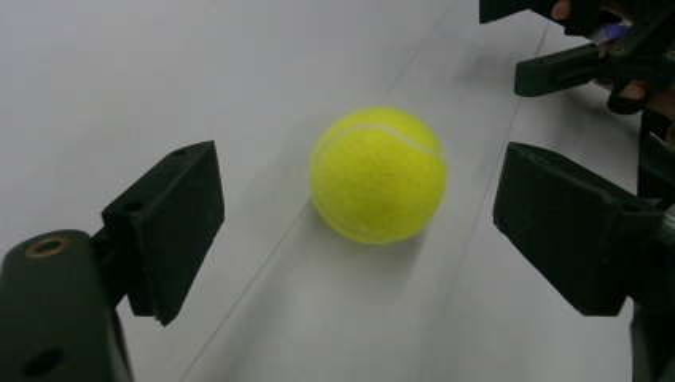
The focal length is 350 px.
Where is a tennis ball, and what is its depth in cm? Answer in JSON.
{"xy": [378, 171], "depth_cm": 14.2}
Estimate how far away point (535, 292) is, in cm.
20.1
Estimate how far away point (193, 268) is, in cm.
8.6
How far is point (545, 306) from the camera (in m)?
0.20
